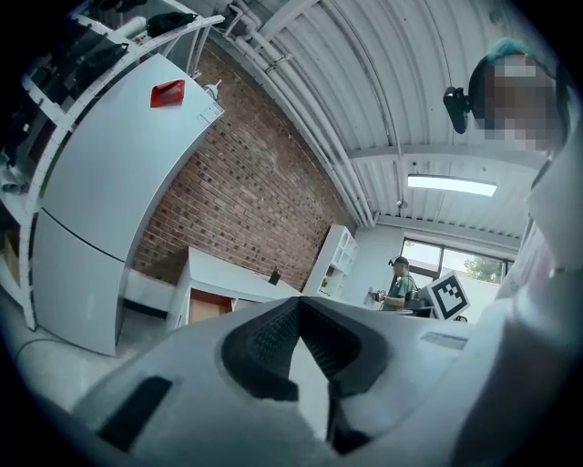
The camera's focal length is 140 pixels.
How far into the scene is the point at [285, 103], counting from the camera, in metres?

I'd say 1.216 metres.

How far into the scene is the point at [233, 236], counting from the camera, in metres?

I'd say 1.301 metres.

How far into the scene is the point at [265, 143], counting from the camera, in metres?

I'd say 1.356 metres.

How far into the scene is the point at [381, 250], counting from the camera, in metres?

I'd say 2.792 metres.

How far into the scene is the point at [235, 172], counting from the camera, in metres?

I'd say 1.206 metres.

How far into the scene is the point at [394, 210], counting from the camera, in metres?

I'd say 2.707 metres.

